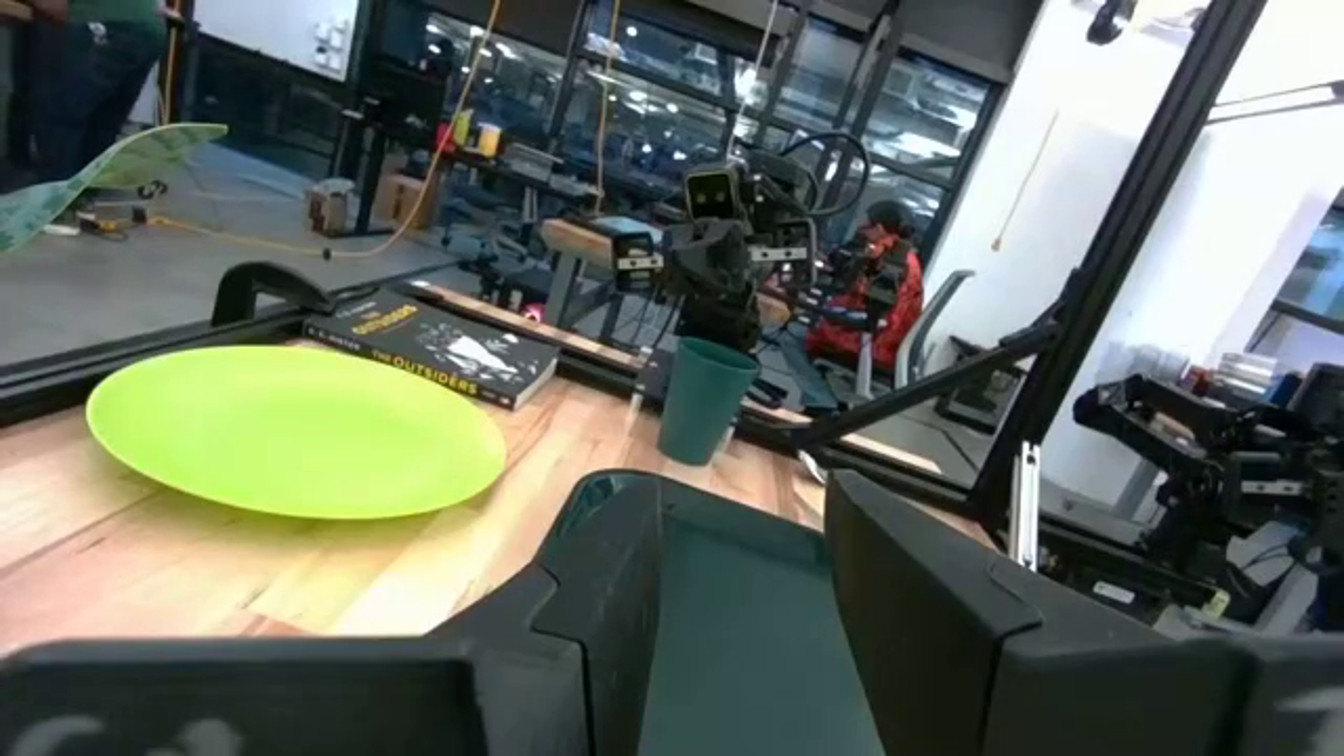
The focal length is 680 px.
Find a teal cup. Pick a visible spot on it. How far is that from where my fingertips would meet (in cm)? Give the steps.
Where the fingertips would meet: at (741, 504), depth ≈ 11.0 cm
Teal cup: at (717, 370), depth ≈ 62.0 cm
Forward = object depth - fingertip depth = 62.0 - 11.0 = 51.0 cm
Right of the fingertips ≈ 2.5 cm
Down from the fingertips ≈ -3.2 cm
Straight-line distance = √(forward² + right² + down²) = √(51.0² + 2.5² + (-3.2)²) = 51.2 cm
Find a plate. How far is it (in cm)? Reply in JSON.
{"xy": [297, 431], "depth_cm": 47.4}
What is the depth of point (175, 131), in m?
0.220
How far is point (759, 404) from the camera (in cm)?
86.5
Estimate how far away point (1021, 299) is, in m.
4.520
